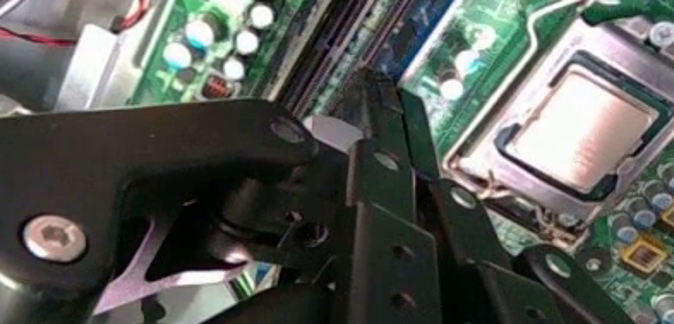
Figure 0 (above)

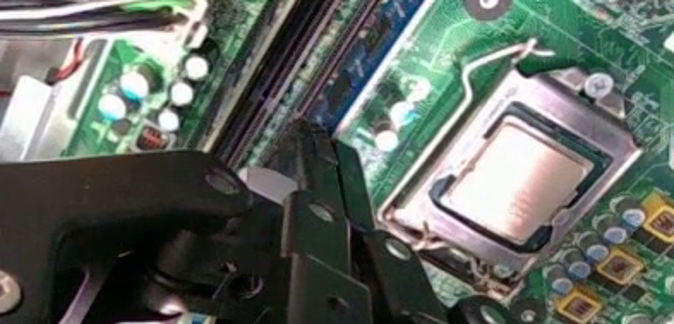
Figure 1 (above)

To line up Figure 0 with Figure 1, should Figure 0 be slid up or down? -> Down
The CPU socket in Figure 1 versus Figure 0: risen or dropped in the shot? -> Dropped
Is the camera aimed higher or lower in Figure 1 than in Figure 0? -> Higher
